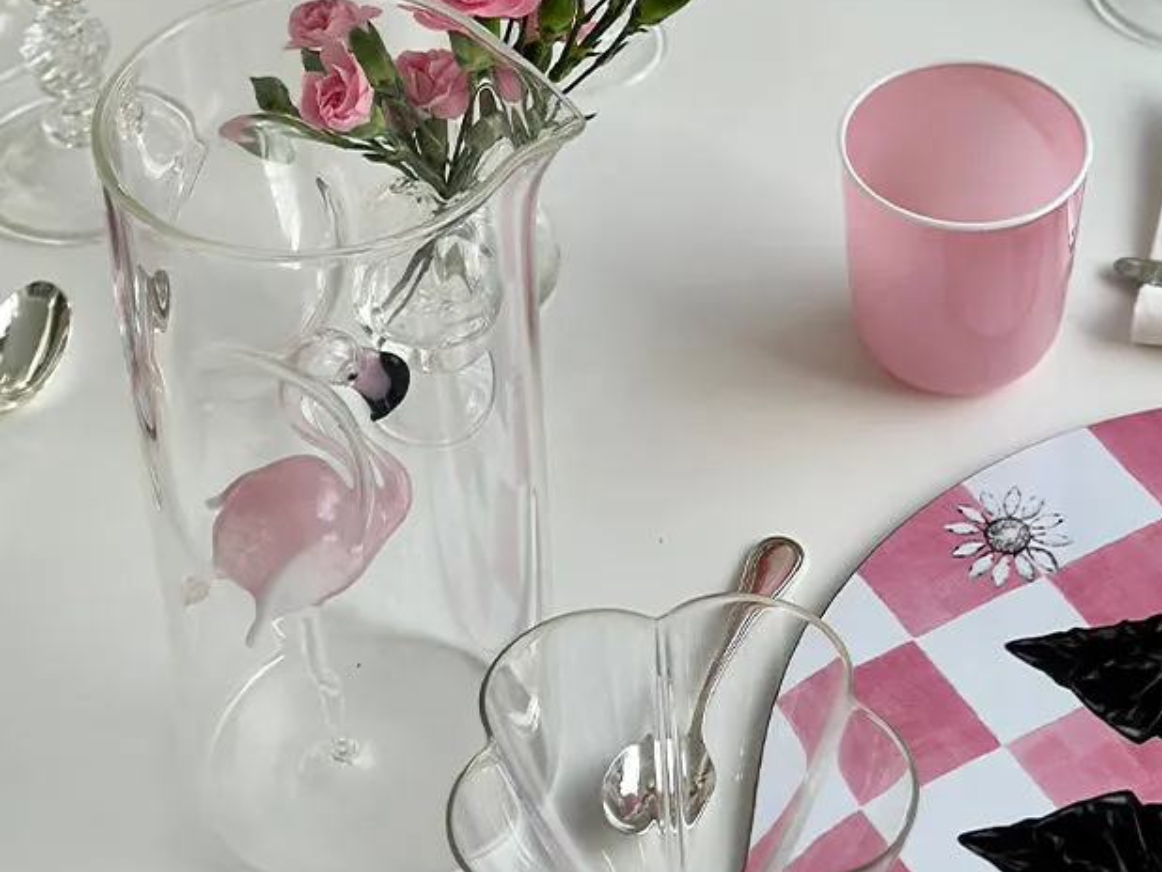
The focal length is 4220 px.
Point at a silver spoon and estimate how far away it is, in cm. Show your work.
Pixel: (694, 754)
Edges: (627, 833), (788, 540)
Span in pixels = sqrt((788 - 627)^2 + (833 - 540)^2) = 334 px
Actual span: about 9.8 cm
Distance from the camera = focal length * actual span / span in pixels = 4220 * 9.8 / 334 = 123.8 cm
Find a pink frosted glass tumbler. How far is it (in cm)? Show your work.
Pixel: (959, 220)
Edges: (952, 397), (971, 62)
Span in pixels = sqrt((971 - 952)^2 + (397 - 62)^2) = 336 px
Actual span: about 11.0 cm
Distance from the camera = focal length * actual span / span in pixels = 4220 * 11.0 / 336 = 138.2 cm
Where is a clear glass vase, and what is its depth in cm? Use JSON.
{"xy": [335, 404], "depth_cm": 122.4}
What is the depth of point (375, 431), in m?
1.233
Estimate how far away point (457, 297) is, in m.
1.205
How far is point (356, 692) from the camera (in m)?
1.295
